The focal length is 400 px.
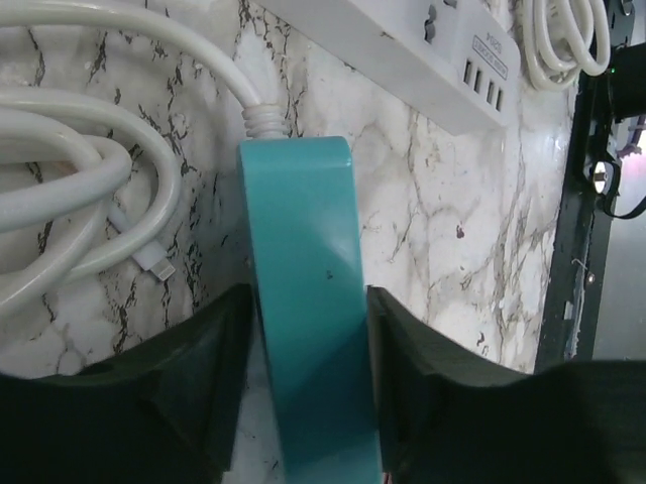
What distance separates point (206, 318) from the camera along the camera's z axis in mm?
106

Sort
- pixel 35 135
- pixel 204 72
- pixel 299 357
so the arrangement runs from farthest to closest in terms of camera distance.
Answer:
pixel 204 72 > pixel 299 357 > pixel 35 135

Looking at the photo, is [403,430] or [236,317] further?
[236,317]

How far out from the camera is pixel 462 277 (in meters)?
0.251

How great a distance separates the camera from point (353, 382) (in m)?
0.124

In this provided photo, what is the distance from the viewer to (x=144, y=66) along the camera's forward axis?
0.421ft

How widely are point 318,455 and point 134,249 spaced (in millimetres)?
87

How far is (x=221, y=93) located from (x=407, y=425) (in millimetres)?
126

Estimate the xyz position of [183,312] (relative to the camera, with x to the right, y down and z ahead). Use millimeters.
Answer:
(-51, 23, 142)

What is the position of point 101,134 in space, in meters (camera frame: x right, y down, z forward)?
(-0.070, -0.035, 0.122)

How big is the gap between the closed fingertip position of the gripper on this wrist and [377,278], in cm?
6.2

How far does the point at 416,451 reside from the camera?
7.2cm

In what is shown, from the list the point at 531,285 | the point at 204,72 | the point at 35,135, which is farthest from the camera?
the point at 531,285

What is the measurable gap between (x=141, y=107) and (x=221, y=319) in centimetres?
7.6

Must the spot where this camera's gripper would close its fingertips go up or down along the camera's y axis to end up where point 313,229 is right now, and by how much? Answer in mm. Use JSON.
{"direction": "up", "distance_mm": 24}

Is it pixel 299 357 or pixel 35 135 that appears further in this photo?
pixel 299 357

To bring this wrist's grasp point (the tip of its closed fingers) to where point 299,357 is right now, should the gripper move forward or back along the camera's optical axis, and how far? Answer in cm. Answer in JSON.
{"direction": "back", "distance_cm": 3.1}

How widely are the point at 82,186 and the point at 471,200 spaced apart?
0.220 meters

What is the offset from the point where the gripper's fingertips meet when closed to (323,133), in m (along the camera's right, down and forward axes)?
(0.005, -0.069, 0.026)

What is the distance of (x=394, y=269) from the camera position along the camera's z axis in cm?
21.0

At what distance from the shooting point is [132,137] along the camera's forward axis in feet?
0.392

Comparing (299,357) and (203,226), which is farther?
(203,226)

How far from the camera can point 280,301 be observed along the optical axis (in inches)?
4.51

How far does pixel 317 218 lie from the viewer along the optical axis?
116 mm

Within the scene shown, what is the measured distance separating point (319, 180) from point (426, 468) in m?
0.077

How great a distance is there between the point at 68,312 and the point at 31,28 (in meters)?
0.082

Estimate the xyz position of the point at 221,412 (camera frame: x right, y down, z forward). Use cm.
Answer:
(-2.7, 4.3, 10.3)
